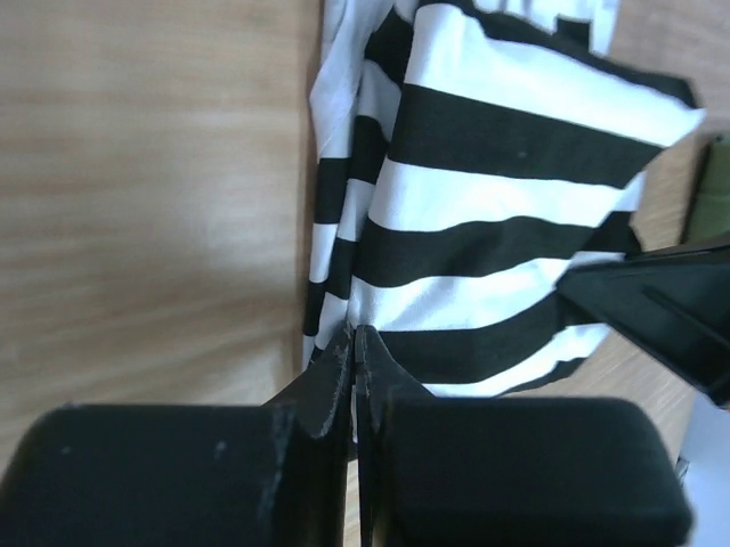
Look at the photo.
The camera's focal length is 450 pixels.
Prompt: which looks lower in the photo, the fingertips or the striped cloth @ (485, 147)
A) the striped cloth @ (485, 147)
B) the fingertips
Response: B)

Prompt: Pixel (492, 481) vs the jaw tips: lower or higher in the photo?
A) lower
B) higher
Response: A)

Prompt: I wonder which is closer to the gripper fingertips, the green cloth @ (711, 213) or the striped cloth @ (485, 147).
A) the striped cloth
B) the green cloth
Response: A)

